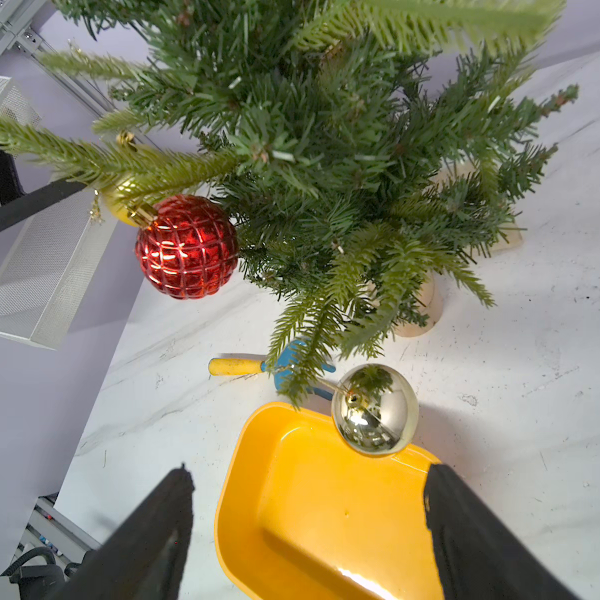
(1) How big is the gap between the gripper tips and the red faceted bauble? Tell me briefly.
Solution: Around 13.1 cm, I'd say.
